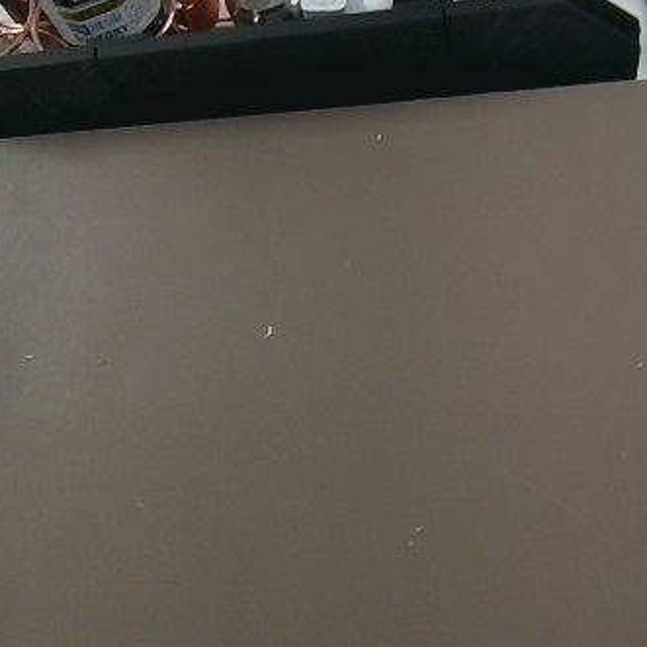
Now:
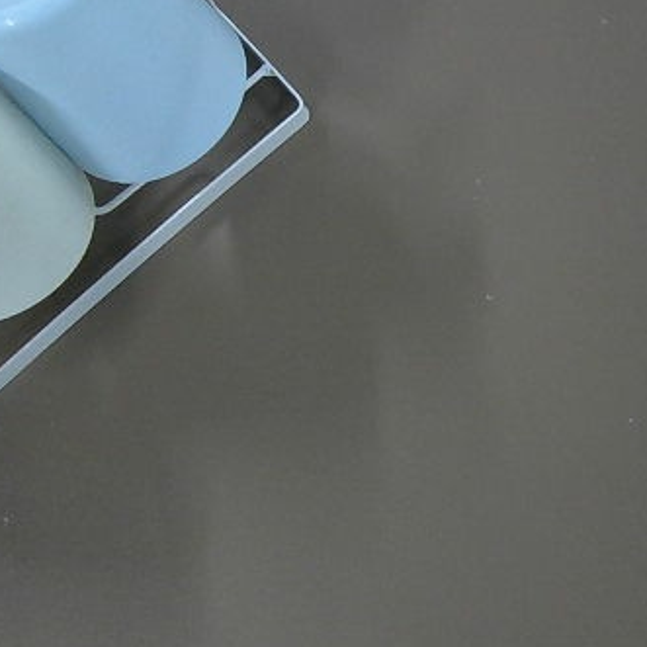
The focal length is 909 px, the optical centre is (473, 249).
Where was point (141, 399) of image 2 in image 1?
out of view
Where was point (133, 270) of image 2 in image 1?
out of view
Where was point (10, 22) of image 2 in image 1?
out of view
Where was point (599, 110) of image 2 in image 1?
[117, 606]
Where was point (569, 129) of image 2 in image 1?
[84, 630]
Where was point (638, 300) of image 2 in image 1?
out of view
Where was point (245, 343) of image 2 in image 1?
out of view
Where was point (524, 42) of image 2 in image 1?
[56, 530]
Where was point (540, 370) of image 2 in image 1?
out of view
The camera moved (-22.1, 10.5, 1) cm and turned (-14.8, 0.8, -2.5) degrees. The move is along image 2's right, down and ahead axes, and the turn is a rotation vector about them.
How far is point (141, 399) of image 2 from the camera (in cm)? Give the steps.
In image 1: out of view, so can't triangulate
Depth ~ 38.9 cm
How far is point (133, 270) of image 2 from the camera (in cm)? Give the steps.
In image 1: out of view, so can't triangulate
Depth ~ 40.2 cm
